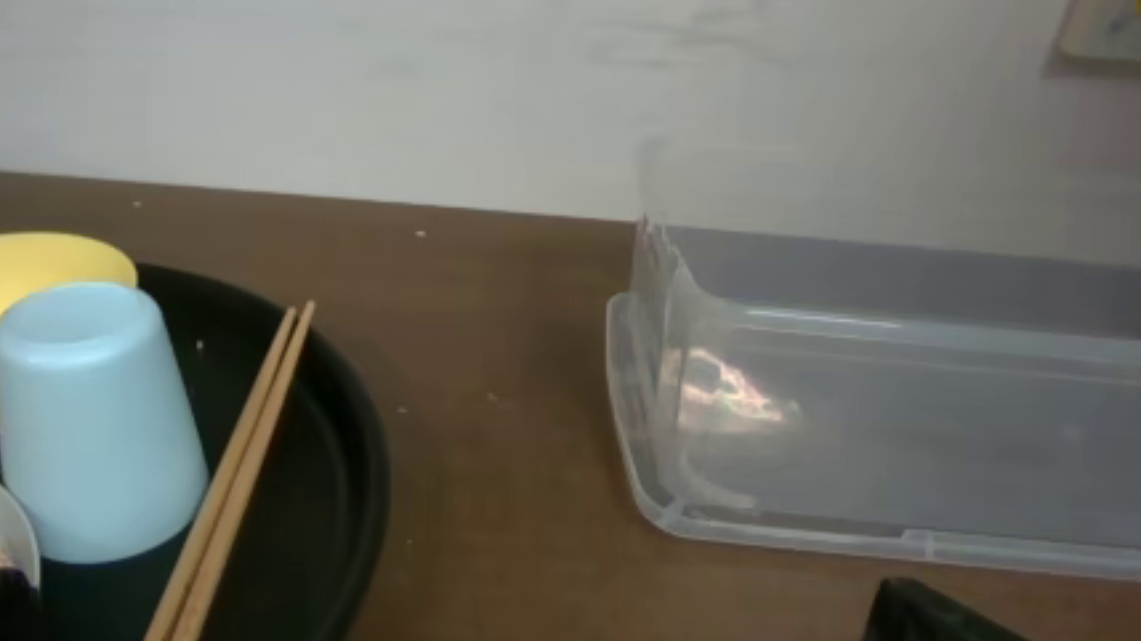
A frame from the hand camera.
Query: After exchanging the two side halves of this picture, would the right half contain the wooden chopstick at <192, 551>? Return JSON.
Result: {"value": "yes"}
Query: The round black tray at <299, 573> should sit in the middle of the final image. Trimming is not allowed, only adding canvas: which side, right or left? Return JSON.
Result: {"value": "left"}
